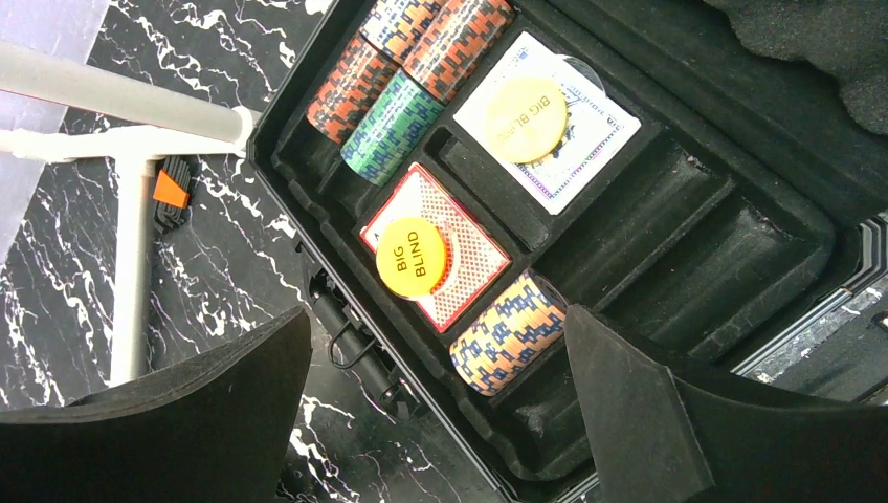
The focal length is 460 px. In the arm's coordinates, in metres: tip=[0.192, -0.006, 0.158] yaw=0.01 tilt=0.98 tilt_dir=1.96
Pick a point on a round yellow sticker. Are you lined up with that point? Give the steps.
Round yellow sticker: pixel (412, 252)
Where the gripper would land if lowered vertically: (533, 293)
Gap right in the image: about -0.078 m
Gap up in the image: about 0.023 m
Image right, in the arm's axes = (cos(yaw), sin(yaw)) = (cos(0.01), sin(0.01)) = (1.000, 0.010)
Image up, in the arm's axes = (-sin(yaw), cos(yaw)) = (-0.010, 1.000)
Move = gap right * image right + gap up * image up = -0.078 * (1.000, 0.010) + 0.023 * (-0.010, 1.000) = (-0.078, 0.022) m
Target = tip + move = (0.192, -0.006) + (-0.078, 0.022) = (0.114, 0.016) m
Length of the move = sqrt((-0.078)^2 + 0.022^2) = 0.081 m
Lined up (within 0.02 m)? 0.081 >= 0.02, so no
